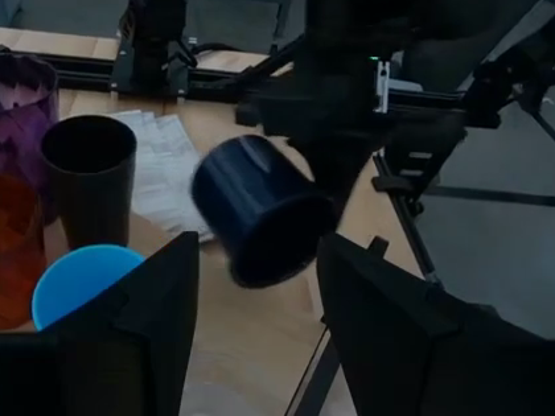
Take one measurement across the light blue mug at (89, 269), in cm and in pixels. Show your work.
Real span ≈ 7.5 cm
Endpoints: (32, 308), (123, 247)
Span in pixels = √((123 − 32)² + (308 − 247)²) = 110 px
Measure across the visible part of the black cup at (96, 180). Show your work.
Real span ≈ 6.5 cm
Endpoints: (49, 184), (132, 178)
Span in pixels = √((132 − 49)² + (184 − 178)²) = 83 px
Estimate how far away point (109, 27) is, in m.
2.777
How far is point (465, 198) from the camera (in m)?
2.049
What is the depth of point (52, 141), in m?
0.355
